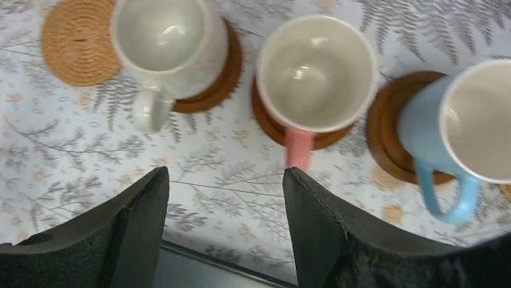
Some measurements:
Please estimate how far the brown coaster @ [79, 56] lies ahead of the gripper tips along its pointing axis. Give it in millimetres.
Projected onto the approach axis, the distance from the fingertips to the brown coaster @ [79, 56] comes to 216 mm.
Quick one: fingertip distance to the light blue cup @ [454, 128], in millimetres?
Right now, the light blue cup @ [454, 128] is 278 mm from the gripper tips.
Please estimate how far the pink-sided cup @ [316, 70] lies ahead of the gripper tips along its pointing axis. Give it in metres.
Measured along the approach axis, the fingertips are short of the pink-sided cup @ [316, 70] by 0.182 m.
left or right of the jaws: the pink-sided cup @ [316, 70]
Relative to my fingers, the pink-sided cup @ [316, 70] is on my right.
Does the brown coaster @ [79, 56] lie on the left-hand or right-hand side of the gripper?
Relative to the gripper, the brown coaster @ [79, 56] is on the left.
